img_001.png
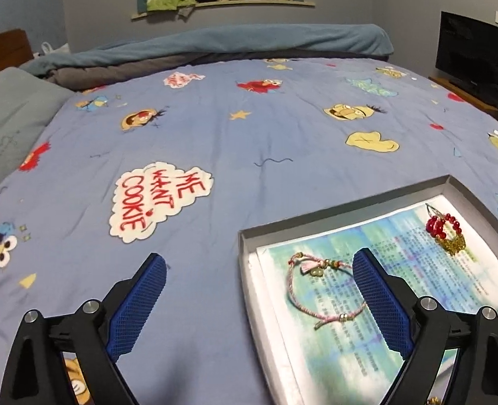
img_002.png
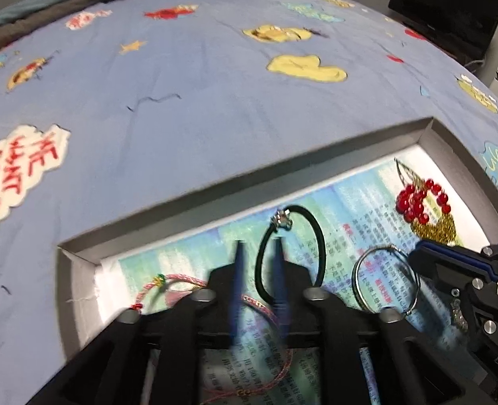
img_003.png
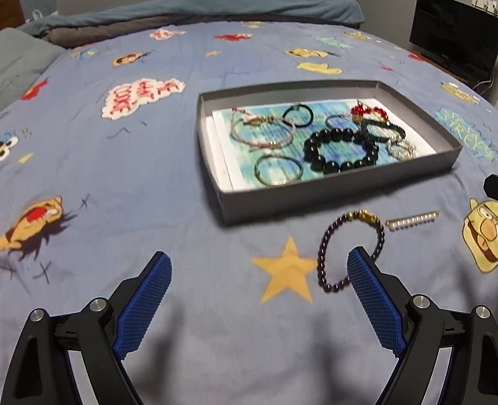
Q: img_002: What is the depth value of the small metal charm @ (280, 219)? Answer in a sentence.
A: The distance between the lens and the small metal charm @ (280, 219) is 14.9 cm.
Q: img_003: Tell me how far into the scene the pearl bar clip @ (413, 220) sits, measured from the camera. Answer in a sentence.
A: Measured from the camera, the pearl bar clip @ (413, 220) is 18.4 cm away.
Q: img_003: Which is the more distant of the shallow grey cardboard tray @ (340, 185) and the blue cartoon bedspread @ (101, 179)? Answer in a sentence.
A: Of the shallow grey cardboard tray @ (340, 185) and the blue cartoon bedspread @ (101, 179), the one farther from the camera is the blue cartoon bedspread.
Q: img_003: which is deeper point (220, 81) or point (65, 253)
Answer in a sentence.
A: Comparing point (220, 81) with point (65, 253), the object at greater depth is point (220, 81).
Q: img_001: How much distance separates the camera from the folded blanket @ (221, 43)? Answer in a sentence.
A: The distance between the lens and the folded blanket @ (221, 43) is 88.2 cm.
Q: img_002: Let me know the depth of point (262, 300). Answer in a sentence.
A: In camera coordinates, point (262, 300) has a depth of 12.4 cm.
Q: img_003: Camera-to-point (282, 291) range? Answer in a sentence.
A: The scene depth at point (282, 291) is 16.1 cm.
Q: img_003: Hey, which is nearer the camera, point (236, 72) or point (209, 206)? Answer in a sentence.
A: Measured from the camera, the closer of point (236, 72) and point (209, 206) is point (209, 206).
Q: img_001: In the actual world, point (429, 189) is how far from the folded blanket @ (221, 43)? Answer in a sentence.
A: A string stretched from point (429, 189) to the folded blanket @ (221, 43) would measure 97.5 cm.
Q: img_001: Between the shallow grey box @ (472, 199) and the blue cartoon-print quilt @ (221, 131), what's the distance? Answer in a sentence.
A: The distance separating the shallow grey box @ (472, 199) and the blue cartoon-print quilt @ (221, 131) is roughly 43.2 cm.
